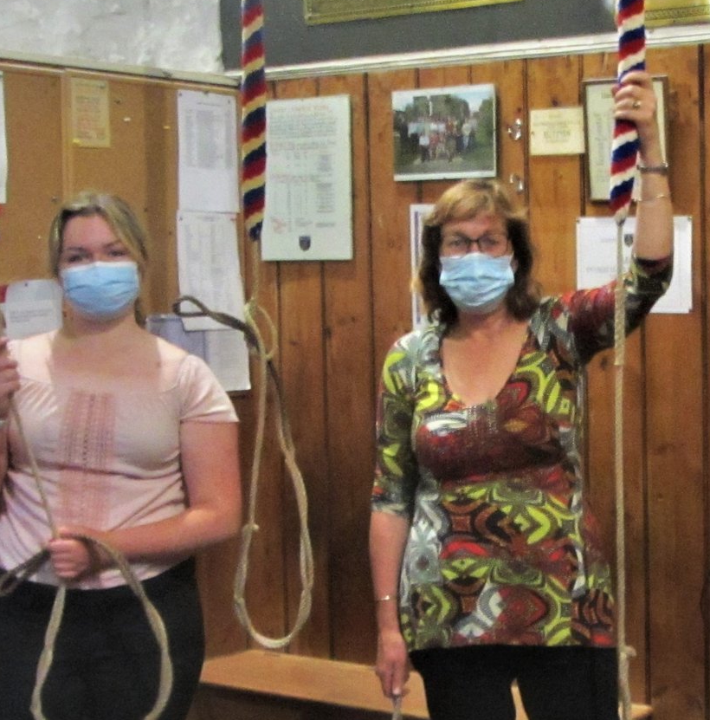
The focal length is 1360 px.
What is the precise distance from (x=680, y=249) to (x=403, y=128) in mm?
661

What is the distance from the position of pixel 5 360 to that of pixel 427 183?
128 cm

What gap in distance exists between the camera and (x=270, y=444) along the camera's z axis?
316cm

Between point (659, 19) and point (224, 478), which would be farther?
point (659, 19)

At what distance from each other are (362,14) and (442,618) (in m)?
1.54

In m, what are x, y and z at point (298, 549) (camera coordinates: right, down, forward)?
(-0.13, 0.44, 3.16)

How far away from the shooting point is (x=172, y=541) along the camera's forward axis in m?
2.00

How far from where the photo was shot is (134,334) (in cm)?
211

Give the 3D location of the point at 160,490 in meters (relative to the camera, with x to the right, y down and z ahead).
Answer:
(-0.29, 0.20, 2.05)

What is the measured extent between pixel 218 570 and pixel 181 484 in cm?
103

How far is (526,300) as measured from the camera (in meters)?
2.07

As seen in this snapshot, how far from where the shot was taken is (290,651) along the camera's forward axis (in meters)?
3.18

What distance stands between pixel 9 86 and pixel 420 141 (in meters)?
0.88

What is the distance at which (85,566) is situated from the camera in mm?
1927

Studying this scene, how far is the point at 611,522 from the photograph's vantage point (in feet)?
9.23

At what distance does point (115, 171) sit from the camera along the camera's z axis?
9.25ft

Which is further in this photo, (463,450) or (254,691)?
(254,691)

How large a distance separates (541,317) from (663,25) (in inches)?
36.5

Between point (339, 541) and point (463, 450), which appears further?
point (339, 541)

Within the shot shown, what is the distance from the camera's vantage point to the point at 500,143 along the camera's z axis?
2.85m

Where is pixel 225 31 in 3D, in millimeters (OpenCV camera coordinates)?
(-306, -776, 3184)
